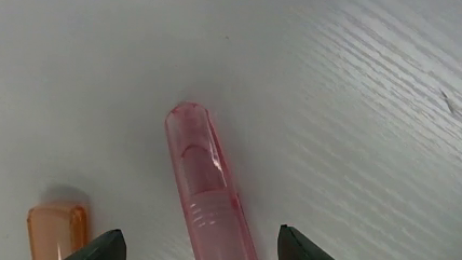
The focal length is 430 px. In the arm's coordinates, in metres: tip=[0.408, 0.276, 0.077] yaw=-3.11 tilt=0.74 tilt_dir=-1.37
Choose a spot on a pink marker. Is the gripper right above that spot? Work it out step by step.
Pink marker: pixel (215, 218)
Where the gripper would land: (216, 215)
Offset right in the picture ≈ -0.001 m
Offset up in the picture ≈ -0.002 m
Picture right, in the arm's axes = (cos(yaw), sin(yaw)) = (cos(-3.11), sin(-3.11)) = (-1.000, -0.032)
Picture up, in the arm's axes = (-sin(yaw), cos(yaw)) = (0.032, -1.000)
Move = offset right × picture right + offset up × picture up = -0.001 × (-1.000, -0.032) + (-0.002) × (0.032, -1.000) = (0.001, 0.002) m
Target = tip + move = (0.408, 0.276) + (0.001, 0.002) = (0.409, 0.278) m
Length of the move = √(0.001² + 0.002²) = 0.002 m
Lined up (within 0.02 m)? 0.002 < 0.02, so yes
